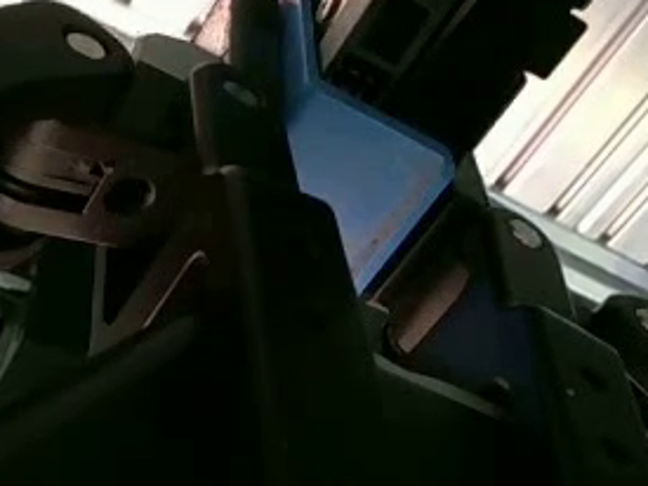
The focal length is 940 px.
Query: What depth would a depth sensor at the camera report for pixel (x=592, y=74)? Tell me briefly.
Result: Maybe 19.9 inches.
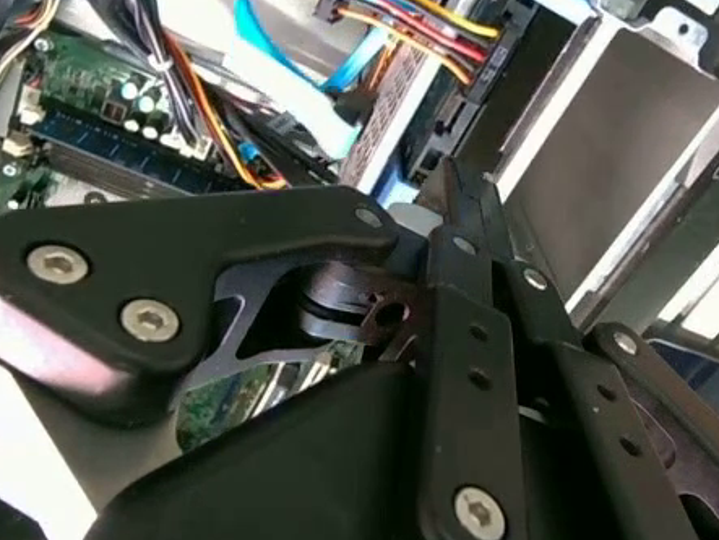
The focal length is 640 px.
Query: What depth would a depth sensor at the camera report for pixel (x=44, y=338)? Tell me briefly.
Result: Maybe 2.7 inches.
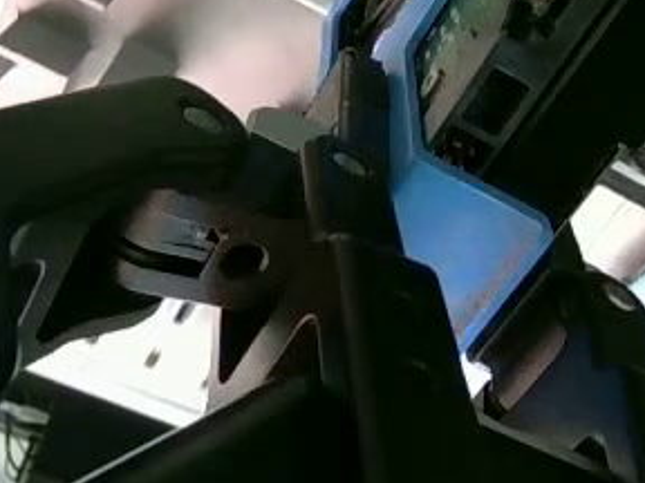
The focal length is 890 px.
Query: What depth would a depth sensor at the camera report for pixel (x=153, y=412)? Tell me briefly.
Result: Maybe 23.9 inches.
